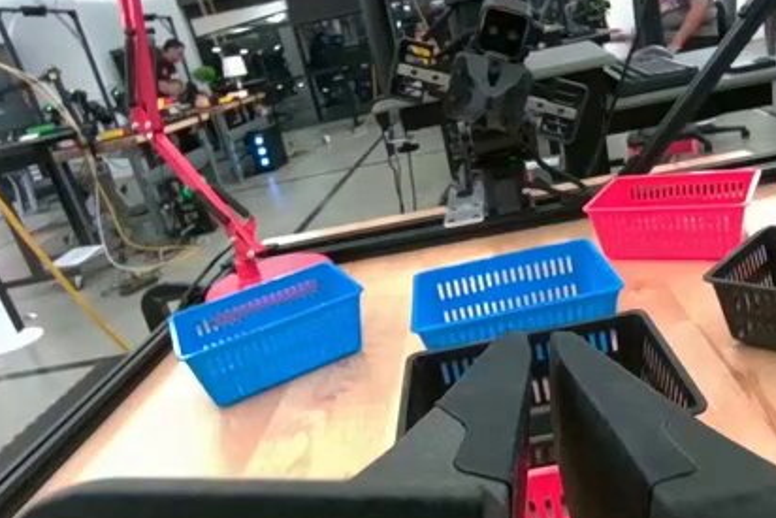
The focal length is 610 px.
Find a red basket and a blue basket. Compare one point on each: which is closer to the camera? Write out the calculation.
Red basket: pixel (665, 215), depth ≈ 56.7 cm
Blue basket: pixel (255, 338), depth ≈ 48.1 cm
Compare the depths: 48.1 < 56.7
Closer: blue basket
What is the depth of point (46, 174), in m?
3.891
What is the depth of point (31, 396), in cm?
253.4
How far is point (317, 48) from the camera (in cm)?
452.1
